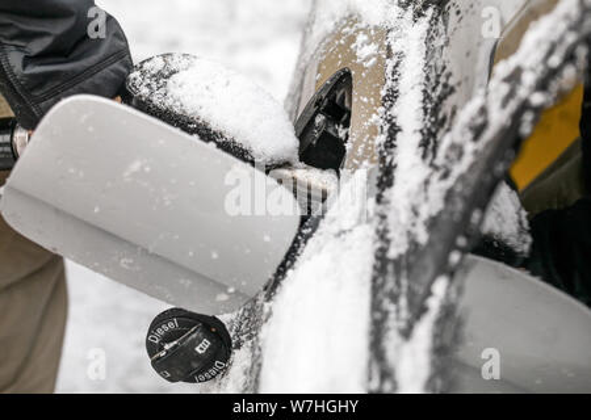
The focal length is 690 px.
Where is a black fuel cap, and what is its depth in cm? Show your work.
Position in the image: (188, 347)
Edge pixels: (146, 337), (230, 355)
Size in the image = √((230 - 146)² + (355 - 337)²) = 86 px
True size ≈ 6.5 cm
Distance from the camera = focal length · true size / size in the image = 690 · 6.5 / 86 = 52.2 cm
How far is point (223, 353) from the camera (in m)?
0.523
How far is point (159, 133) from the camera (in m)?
0.463
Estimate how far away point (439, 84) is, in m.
0.518
